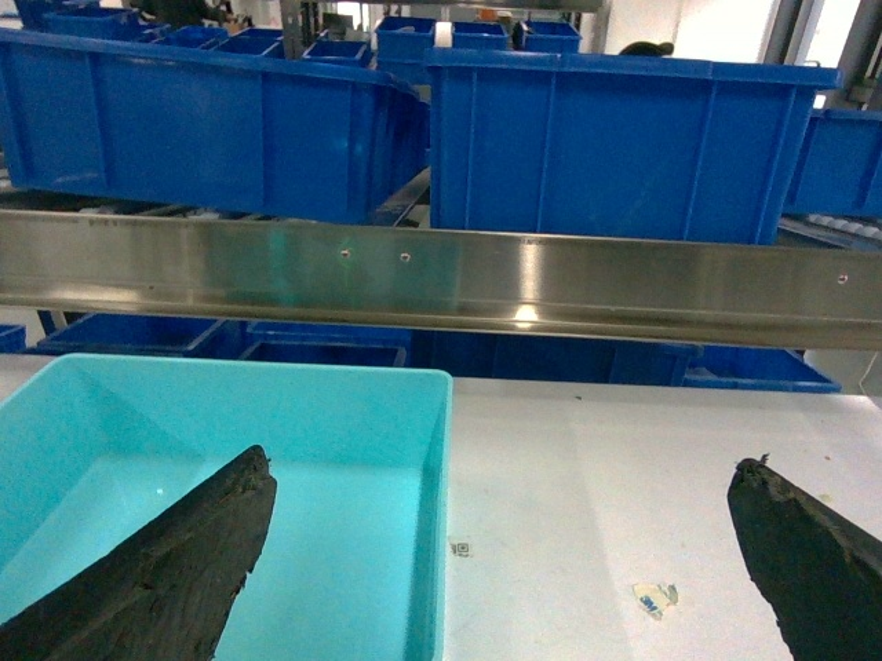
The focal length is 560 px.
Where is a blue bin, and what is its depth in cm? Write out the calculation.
Position in the image: (659, 164)
Opposite edges: (433, 136), (796, 155)
Size in the image = sqrt((796 - 433)^2 + (155 - 136)^2) = 363 px
True size ≈ 31.6 cm
Depth = focal length * true size / size in the image = 560 * 31.6 / 363 = 48.7 cm
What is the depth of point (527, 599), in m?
0.374
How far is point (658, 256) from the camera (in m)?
0.503
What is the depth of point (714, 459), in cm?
51.2
